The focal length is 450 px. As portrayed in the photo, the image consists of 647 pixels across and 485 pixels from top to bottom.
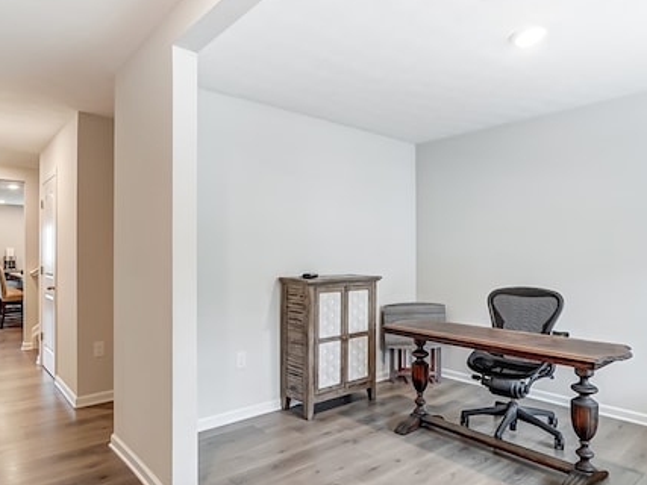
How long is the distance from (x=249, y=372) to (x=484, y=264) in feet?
7.61

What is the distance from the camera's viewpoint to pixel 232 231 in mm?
3342

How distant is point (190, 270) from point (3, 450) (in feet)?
6.01

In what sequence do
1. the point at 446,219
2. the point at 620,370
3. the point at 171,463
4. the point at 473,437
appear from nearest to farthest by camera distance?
the point at 171,463
the point at 473,437
the point at 620,370
the point at 446,219

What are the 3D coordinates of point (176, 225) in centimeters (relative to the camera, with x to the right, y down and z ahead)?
(-68, -8, 211)

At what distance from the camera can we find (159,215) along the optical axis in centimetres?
222

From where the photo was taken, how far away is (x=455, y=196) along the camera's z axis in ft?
14.4

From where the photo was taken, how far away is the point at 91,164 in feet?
12.2

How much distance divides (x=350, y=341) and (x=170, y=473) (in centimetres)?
181

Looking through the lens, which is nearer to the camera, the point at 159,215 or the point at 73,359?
the point at 159,215

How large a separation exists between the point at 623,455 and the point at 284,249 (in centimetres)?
267

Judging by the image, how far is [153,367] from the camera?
2.28 meters

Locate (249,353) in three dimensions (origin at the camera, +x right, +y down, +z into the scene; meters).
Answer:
(-0.57, 0.86, 3.41)

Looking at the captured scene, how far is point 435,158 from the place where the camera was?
4.57m

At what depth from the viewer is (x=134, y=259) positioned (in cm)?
250

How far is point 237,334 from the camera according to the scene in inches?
132

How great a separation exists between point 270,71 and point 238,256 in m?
1.31

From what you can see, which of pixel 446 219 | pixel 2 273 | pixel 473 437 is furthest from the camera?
pixel 2 273

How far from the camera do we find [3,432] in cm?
301

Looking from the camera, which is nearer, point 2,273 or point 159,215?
point 159,215

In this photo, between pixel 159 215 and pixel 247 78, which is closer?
pixel 159 215

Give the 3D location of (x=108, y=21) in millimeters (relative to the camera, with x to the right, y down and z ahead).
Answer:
(-1051, -1075, 2265)

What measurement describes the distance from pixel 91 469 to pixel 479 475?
2.16 meters
